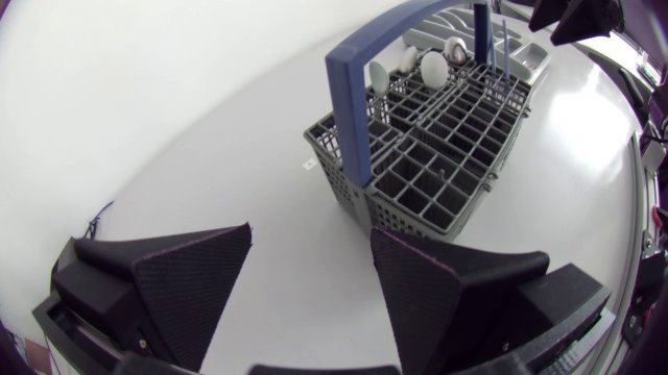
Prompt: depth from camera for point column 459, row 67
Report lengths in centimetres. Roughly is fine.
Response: 22

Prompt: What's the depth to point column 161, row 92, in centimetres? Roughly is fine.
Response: 46

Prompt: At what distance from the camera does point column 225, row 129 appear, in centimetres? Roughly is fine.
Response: 49

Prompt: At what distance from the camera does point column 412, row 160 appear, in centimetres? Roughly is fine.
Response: 16

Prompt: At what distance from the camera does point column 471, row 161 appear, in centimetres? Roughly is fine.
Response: 15

